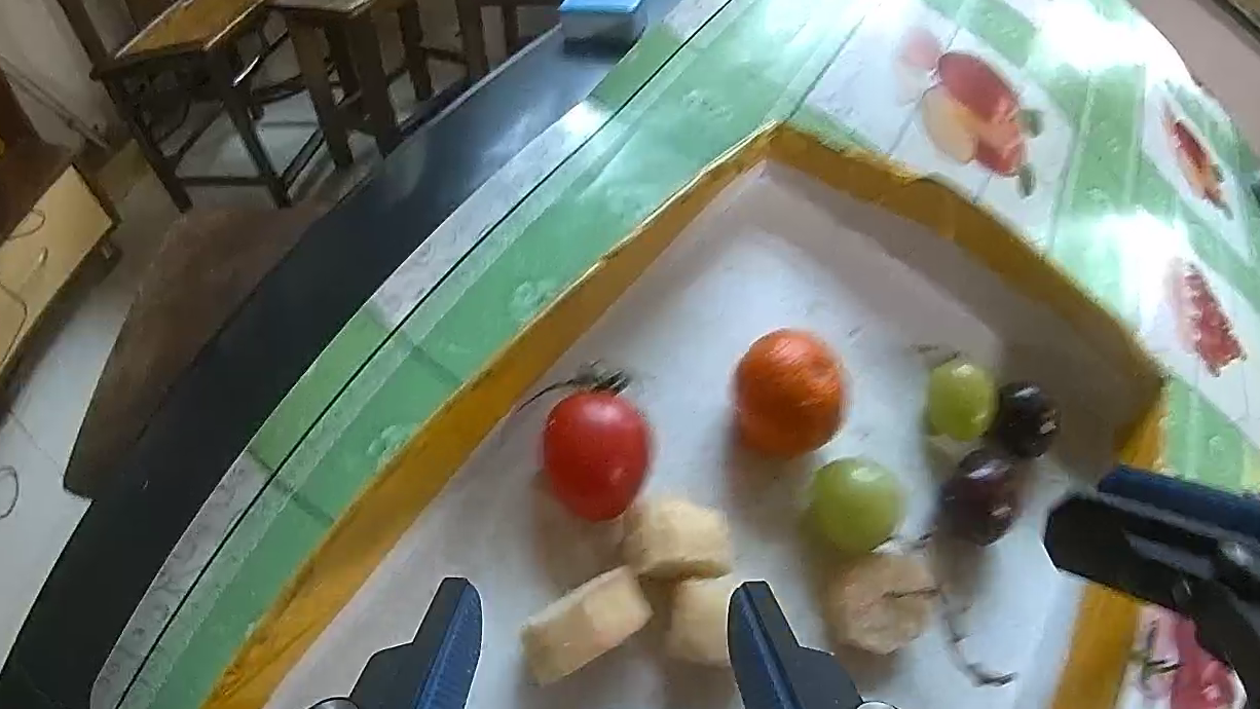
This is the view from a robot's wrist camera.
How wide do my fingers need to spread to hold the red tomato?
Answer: 2.9 cm
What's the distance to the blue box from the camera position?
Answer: 27.0 cm
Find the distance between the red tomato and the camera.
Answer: 16.3 cm
